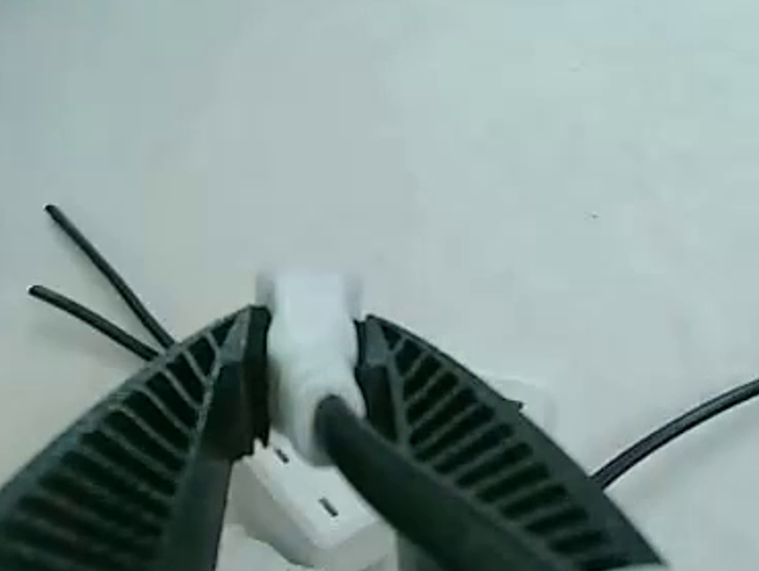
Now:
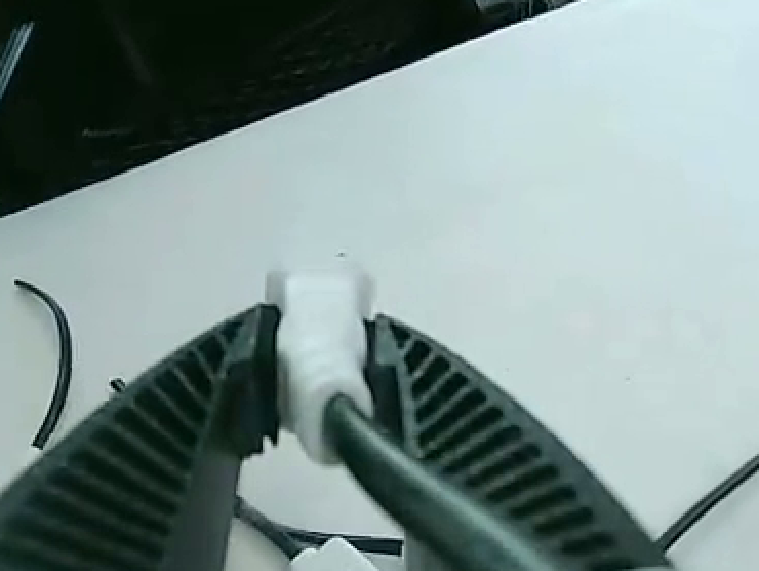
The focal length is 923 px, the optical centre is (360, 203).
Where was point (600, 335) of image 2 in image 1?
[579, 175]
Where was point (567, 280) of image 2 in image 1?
[544, 110]
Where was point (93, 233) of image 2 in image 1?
[1, 40]
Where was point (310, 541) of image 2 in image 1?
hidden
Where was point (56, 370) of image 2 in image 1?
out of view
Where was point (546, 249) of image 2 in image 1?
[522, 74]
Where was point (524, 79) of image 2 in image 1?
out of view
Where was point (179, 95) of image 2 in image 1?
out of view
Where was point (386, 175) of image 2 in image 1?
out of view
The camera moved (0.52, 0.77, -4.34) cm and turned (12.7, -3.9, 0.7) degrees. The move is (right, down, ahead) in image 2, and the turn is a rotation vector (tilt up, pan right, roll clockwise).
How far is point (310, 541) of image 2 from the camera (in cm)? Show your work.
In image 1: hidden, so can't triangulate
Depth by eye ≈ 30.3 cm
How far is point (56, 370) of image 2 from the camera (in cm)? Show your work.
In image 1: out of view, so can't triangulate
Depth by eye ≈ 40.6 cm
